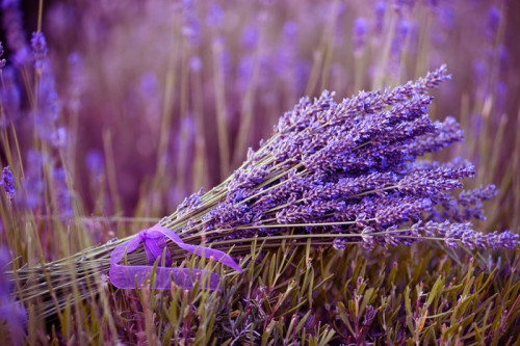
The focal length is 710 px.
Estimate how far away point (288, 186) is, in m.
0.575
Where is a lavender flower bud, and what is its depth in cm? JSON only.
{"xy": [39, 50], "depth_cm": 65.1}
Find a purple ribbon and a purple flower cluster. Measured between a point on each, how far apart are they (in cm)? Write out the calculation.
Purple ribbon: at (164, 272), depth ~ 55.3 cm
Purple flower cluster: at (354, 178), depth ~ 58.9 cm
Offset in the image plane ~ 16.8 cm
Depth offset = 58.9 - 55.3 = 3.6 cm
Total distance = sqrt(offset in the image plane**2 + depth offset**2) = sqrt(16.8**2 + 3.6**2) = 17.2 cm
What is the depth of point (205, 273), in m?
0.544
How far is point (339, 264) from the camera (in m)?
0.614
